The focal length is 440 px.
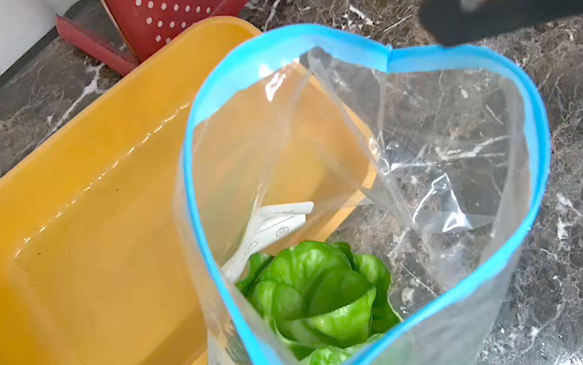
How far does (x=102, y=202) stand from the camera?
462 mm

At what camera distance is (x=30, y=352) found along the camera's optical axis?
1.278 ft

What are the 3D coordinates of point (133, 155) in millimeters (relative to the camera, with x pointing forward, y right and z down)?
(478, -172, -28)

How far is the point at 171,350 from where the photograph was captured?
40.4cm

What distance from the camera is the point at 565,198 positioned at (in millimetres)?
425

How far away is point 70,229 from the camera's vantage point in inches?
17.88

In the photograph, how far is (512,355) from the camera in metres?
0.379

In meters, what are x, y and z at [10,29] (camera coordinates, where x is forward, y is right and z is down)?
(0.558, -0.357, -0.182)

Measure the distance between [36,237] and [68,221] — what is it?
34 millimetres

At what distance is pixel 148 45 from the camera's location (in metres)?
0.449

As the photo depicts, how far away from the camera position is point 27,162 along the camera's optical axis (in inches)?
16.15

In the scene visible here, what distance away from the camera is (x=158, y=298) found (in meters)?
0.422

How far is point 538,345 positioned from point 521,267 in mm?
63

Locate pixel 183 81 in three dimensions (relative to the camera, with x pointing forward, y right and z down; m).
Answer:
(0.476, -0.117, -0.103)

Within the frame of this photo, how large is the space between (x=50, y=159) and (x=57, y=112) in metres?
0.118
